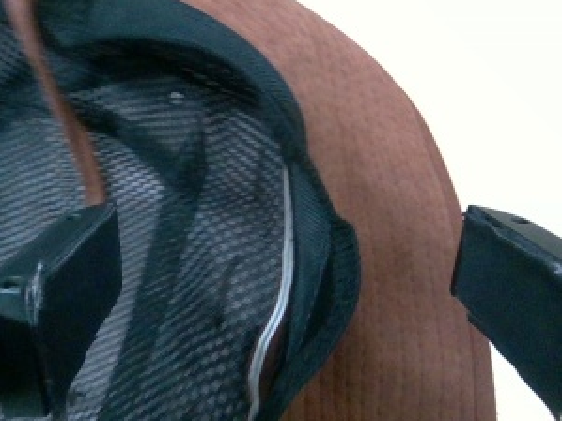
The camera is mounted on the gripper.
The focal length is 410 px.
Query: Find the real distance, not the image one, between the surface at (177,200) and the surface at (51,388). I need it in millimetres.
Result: 86 mm
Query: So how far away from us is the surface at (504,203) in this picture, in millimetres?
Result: 178 mm
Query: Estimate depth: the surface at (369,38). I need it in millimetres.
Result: 211 mm
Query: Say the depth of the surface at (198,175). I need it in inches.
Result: 5.6 in
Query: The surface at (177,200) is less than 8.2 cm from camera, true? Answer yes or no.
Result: No
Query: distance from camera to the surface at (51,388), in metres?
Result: 0.065 m
